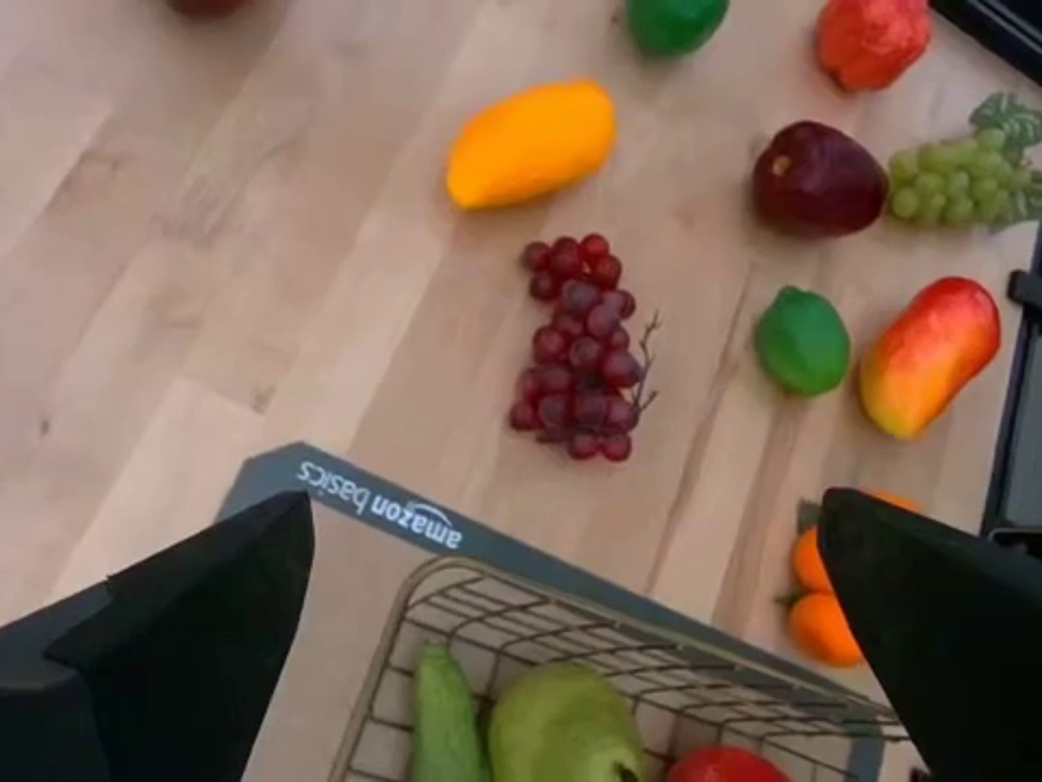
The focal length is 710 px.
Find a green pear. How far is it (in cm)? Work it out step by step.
Pixel: (565, 730)
Endpoints: (491, 722), (634, 722)
Size in pixels = 634 - 491 = 143 px
Physical size ~ 6.8 cm
Depth = focal length * physical size / size in pixels = 710 * 6.8 / 143 = 33.8 cm
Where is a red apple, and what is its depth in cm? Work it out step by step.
Pixel: (821, 183)
Endpoints: (754, 179), (886, 179)
Size in pixels = 886 - 754 = 132 px
Physical size ~ 8.1 cm
Depth = focal length * physical size / size in pixels = 710 * 8.1 / 132 = 43.6 cm
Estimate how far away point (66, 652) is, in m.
0.059
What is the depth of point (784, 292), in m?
0.441
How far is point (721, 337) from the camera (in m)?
0.452
